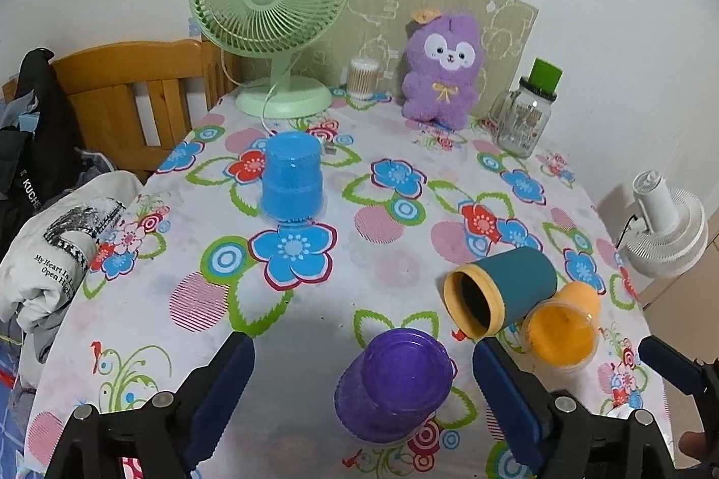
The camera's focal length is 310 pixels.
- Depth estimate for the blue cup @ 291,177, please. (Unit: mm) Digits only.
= 279
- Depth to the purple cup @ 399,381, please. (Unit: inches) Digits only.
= 6.0
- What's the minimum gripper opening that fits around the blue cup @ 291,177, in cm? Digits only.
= 5.9
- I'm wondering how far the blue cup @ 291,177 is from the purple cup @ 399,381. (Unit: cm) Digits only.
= 20.4
